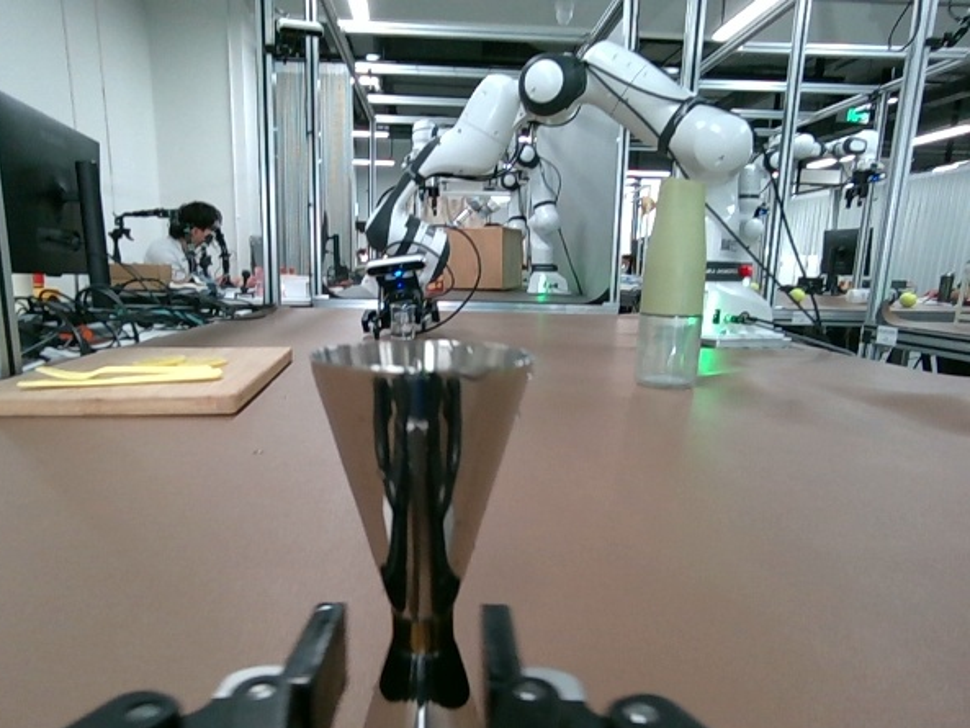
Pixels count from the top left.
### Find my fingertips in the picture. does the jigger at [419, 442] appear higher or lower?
higher

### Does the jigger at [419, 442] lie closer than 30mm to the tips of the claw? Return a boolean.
false

